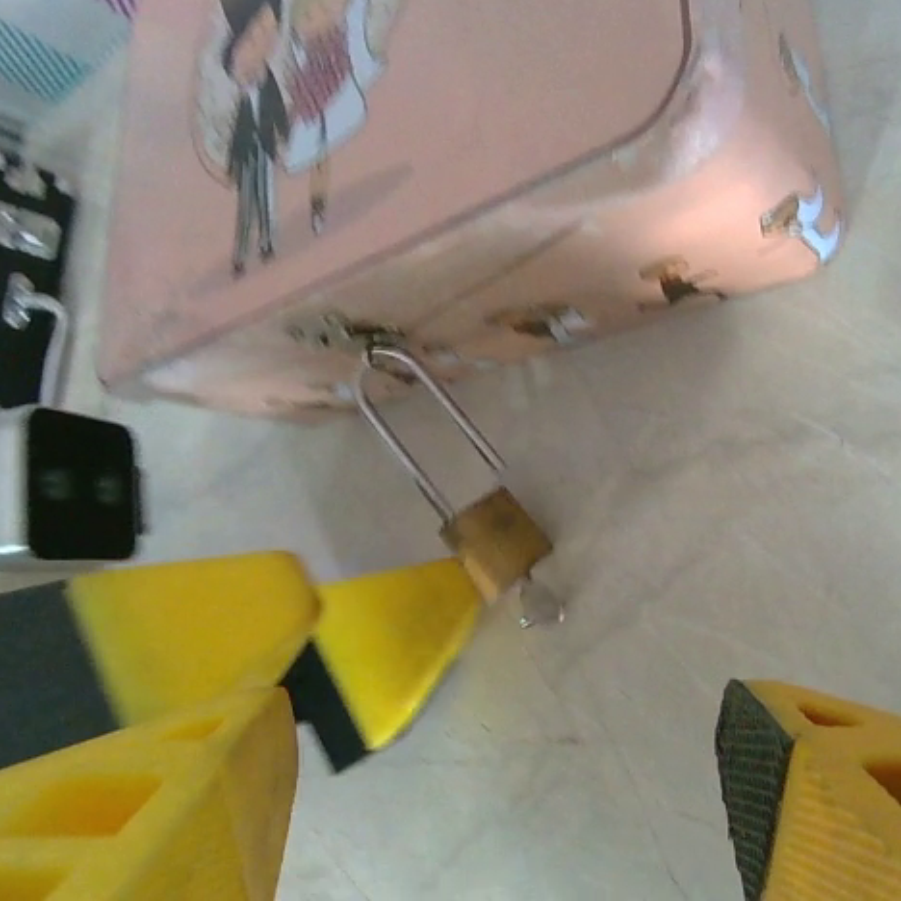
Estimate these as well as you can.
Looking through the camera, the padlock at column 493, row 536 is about 0.22 m away.
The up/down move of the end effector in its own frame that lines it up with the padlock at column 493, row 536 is 0.05 m down.
